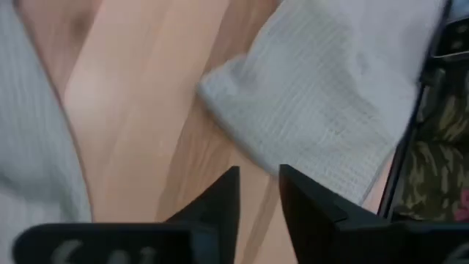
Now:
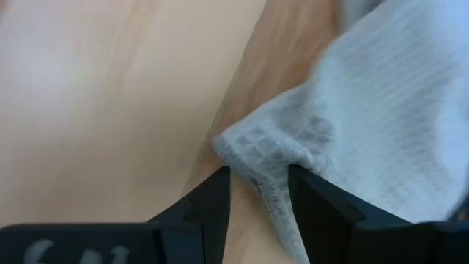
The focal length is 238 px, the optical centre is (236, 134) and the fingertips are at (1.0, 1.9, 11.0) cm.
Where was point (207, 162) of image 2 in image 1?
[195, 106]
